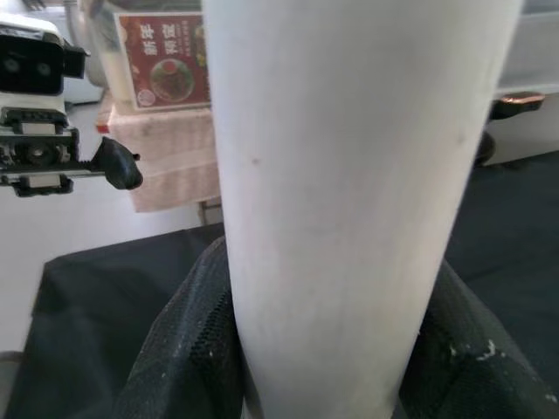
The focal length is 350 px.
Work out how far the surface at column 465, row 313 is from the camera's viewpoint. From the lens, the surface at column 465, row 313 is about 6.2 centimeters away.
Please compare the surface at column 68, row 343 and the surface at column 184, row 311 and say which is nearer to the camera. Between the surface at column 184, row 311 and the surface at column 68, row 343, the nearer to the camera turns out to be the surface at column 184, row 311.
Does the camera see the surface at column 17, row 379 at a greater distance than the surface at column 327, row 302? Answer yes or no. Yes
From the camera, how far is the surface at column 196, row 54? Measured from the camera, the surface at column 196, row 54 is 63.6 centimeters away.
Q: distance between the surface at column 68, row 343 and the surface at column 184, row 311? The vector from the surface at column 68, row 343 to the surface at column 184, row 311 has a length of 28.8 centimeters.
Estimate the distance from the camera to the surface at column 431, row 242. The image puts the surface at column 431, row 242 at a depth of 5.5 centimeters.
